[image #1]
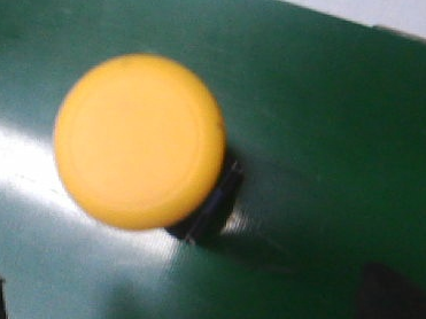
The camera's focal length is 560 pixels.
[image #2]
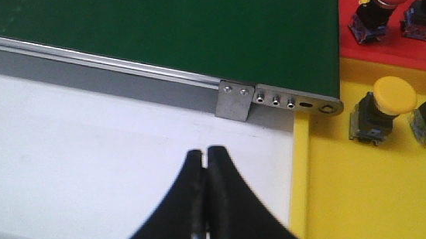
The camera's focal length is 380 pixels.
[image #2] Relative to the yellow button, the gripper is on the left.
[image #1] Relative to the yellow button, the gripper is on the right.
